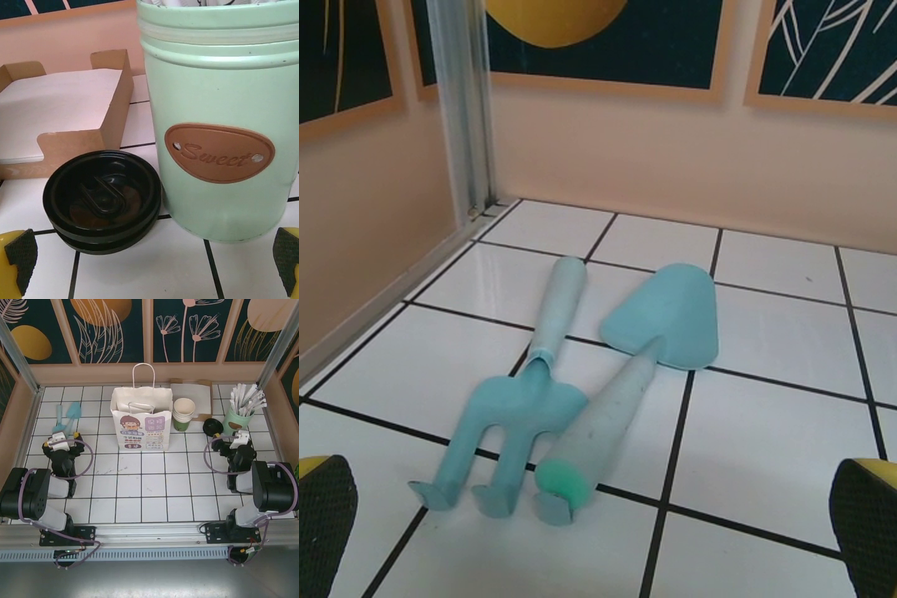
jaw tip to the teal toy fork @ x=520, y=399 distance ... 6.6 inches.
